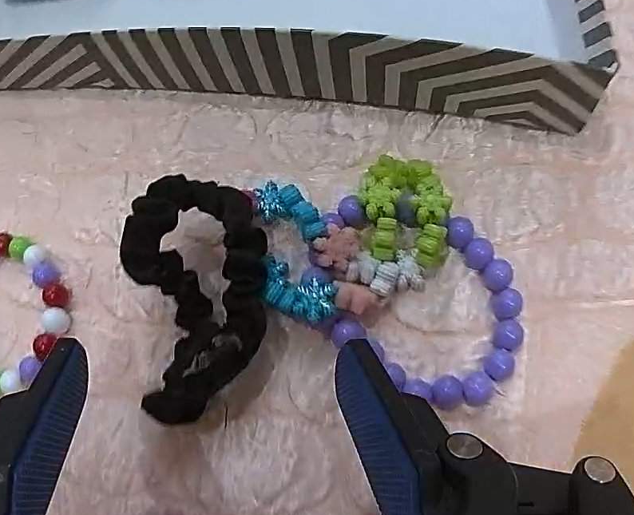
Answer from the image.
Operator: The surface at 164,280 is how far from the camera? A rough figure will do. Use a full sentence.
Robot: Seen from the camera, the surface at 164,280 lies at a depth of 0.13 m.
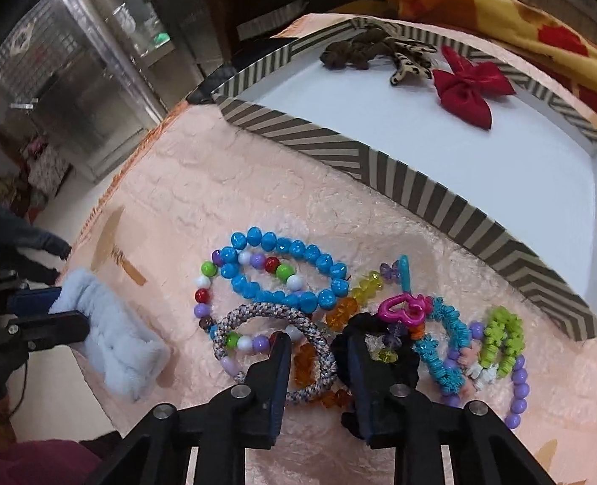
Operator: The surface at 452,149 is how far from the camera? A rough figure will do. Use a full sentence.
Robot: Seen from the camera, the surface at 452,149 lies at a depth of 0.16 m.
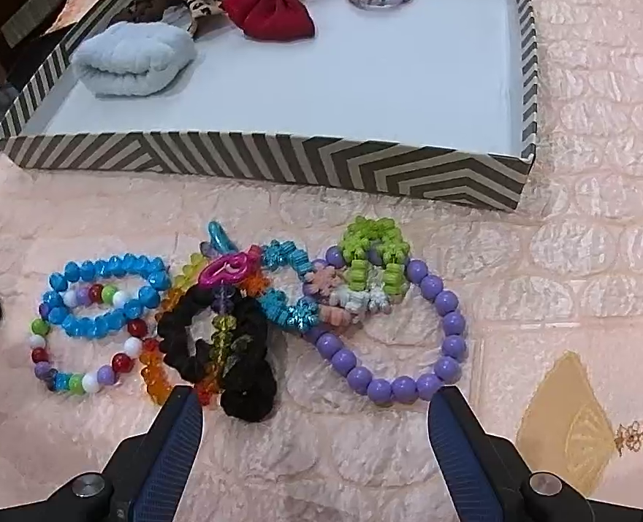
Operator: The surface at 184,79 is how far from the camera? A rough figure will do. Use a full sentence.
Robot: Seen from the camera, the surface at 184,79 lies at a depth of 0.27 m.
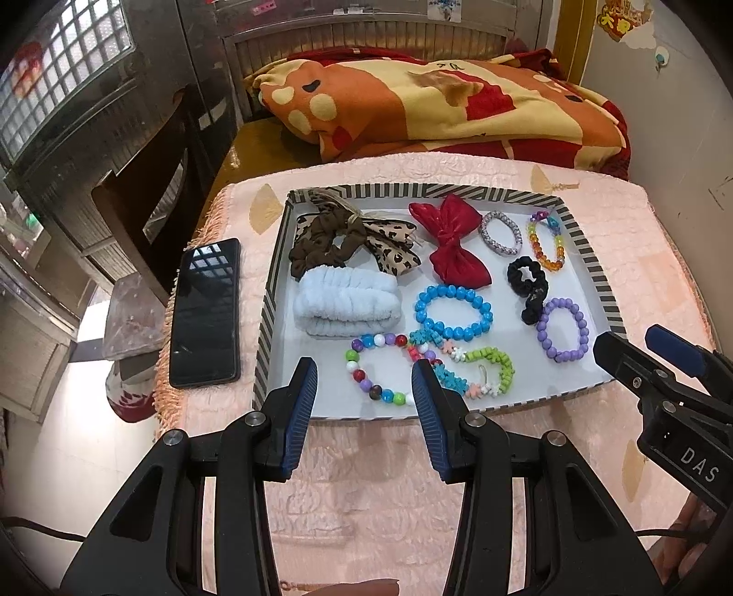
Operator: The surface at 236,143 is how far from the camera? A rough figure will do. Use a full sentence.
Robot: Seen from the camera, the surface at 236,143 lies at a depth of 0.44 m.
